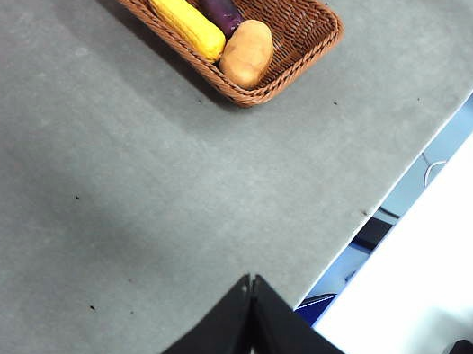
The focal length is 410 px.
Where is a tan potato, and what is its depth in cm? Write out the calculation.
Pixel: (247, 53)
Edge pixels: (227, 42), (269, 63)
Size in the image = sqrt((269 - 227)^2 + (63 - 42)^2) = 47 px
Physical size: about 5.6 cm
Depth = focal length * physical size / size in the image = 410 * 5.6 / 47 = 48.9 cm
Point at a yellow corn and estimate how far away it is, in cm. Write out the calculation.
Pixel: (174, 10)
Edge pixels: (177, 33), (197, 9)
Size in the image = sqrt((197 - 177)^2 + (33 - 9)^2) = 31 px
Physical size: about 3.7 cm
Depth = focal length * physical size / size in the image = 410 * 3.7 / 31 = 48.9 cm
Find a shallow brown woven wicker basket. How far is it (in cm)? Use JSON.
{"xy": [305, 28], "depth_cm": 54.9}
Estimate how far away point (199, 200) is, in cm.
46.3
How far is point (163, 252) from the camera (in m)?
0.433
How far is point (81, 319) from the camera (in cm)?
39.5
